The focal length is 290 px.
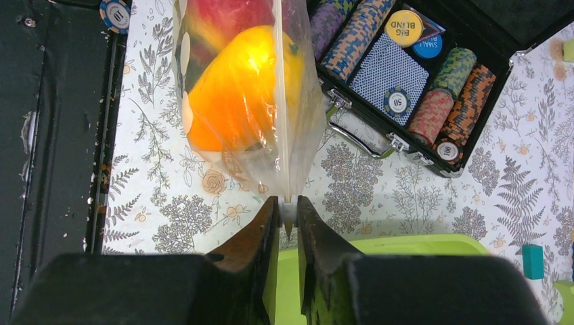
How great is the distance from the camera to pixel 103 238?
32.5cm

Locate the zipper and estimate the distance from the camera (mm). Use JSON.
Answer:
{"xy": [279, 101], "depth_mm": 146}

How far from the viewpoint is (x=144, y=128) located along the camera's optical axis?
34.1 cm

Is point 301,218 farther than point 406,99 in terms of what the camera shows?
No

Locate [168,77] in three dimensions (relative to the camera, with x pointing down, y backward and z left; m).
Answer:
(-0.106, -0.349, 0.146)

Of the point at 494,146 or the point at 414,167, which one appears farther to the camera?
the point at 494,146

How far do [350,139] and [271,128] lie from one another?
261mm

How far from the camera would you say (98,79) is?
0.331 meters

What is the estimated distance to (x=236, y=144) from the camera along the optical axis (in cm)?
16.3

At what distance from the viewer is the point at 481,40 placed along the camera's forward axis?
1.351ft

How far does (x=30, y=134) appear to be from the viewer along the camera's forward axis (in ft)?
1.018

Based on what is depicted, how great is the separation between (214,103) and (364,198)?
28.6 cm

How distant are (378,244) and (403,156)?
15.7 centimetres

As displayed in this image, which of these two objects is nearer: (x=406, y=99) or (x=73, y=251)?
(x=73, y=251)

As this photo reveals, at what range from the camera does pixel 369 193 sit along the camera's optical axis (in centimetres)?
40.2

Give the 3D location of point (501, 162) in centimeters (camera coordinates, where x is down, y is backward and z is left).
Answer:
(-0.5, -45.8, -33.5)

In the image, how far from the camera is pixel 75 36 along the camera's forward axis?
1.072 feet

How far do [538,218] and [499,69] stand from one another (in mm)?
251
